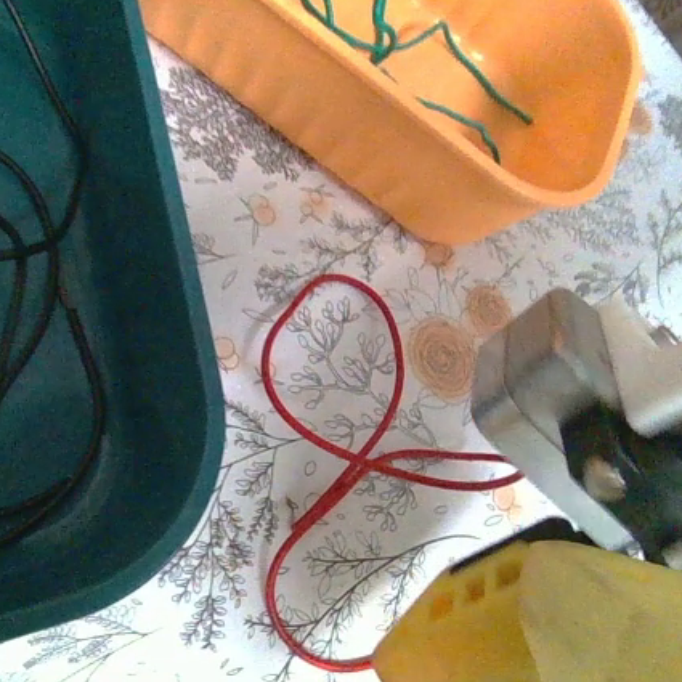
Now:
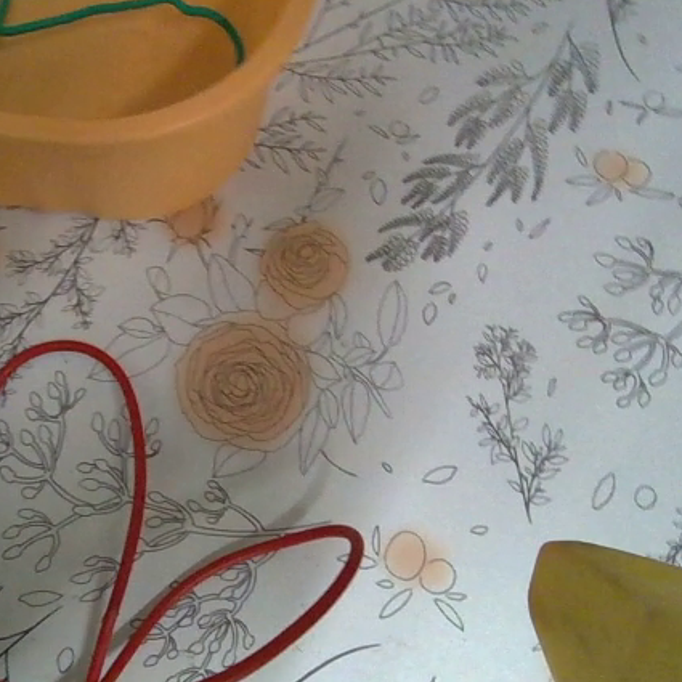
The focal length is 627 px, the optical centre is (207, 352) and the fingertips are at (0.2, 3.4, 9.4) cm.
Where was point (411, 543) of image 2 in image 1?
[508, 492]
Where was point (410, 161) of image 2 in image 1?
[551, 286]
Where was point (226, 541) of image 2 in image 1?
[414, 442]
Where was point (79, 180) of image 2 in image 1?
[436, 197]
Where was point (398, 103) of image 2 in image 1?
[553, 253]
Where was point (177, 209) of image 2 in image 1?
[433, 243]
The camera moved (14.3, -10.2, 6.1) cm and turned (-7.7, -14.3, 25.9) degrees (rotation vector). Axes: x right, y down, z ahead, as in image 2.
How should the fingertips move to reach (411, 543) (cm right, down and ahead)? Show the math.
In image 1: (508, 492)
Lens distortion: small
With the camera's turn undone = (508, 492) rotated by (7.7, 14.3, -25.9) degrees = (743, 217)
Disparity in x = 743 − 411 = 332 px
Pixels from centre = 743 − 207 = 536 px
Depth = (focal length × move right − pixels from centre × move ahead) / disparity = (627 × 14.3 − 536 × 6.1) / 332 = (8966.1 − 3269.6) / 332 = 5696.5 / 332 = 17.2 cm
Right of the camera = (x − centre x) × depth / focal length = (411 − 207) × 17.2 / 627 = 5.6 cm
Down from the camera = (y − centre y) × depth / focal length = (543 − 352) × 17.2 / 627 = 5.2 cm
From the fingertips = (right, down, depth) − fingertips = (5.6, 5.2, 17.2) − (0.2, 3.4, 9.4) = (5.4, 1.8, 7.8) cm
Would the fingertips close on that exact spot? no
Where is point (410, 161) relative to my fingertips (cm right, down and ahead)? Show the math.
In image 1: (551, 286)
Lens distortion: small
With the camera's turn undone = (551, 286) rotated by (7.7, 14.3, -25.9) degrees = (703, -40)
Disparity in x = 703 − 410 = 293 px
Pixels from centre = 703 − 207 = 496 px
Depth = (focal length × move right − pixels from centre × move ahead) / disparity = (627 × 14.3 − 496 × 6.1) / 293 = (8966.1 − 3025.6) / 293 = 5940.5 / 293 = 20.3 cm
Right of the camera = (x − centre x) × depth / focal length = (410 − 207) × 20.3 / 627 = 6.6 cm
Down from the camera = (y − centre y) × depth / focal length = (161 − 352) × 20.3 / 627 = -6.2 cm
From the fingertips = (right, down, depth) − fingertips = (6.6, -6.2, 20.3) − (0.2, 3.4, 9.4) = (6.4, -9.6, 10.9) cm
Would the fingertips close on that exact spot? no
